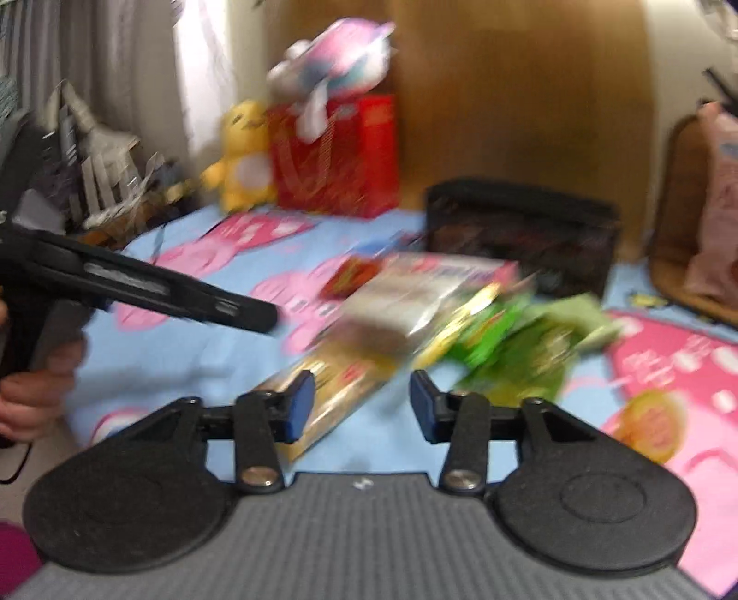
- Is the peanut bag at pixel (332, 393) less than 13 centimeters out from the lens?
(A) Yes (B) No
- (B) No
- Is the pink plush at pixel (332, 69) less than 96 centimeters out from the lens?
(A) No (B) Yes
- (B) Yes
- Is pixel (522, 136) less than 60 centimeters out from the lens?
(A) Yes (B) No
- (A) Yes
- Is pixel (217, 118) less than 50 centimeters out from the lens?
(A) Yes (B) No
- (B) No
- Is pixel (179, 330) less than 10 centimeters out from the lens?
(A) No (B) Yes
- (A) No
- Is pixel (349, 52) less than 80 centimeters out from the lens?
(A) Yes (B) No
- (A) Yes
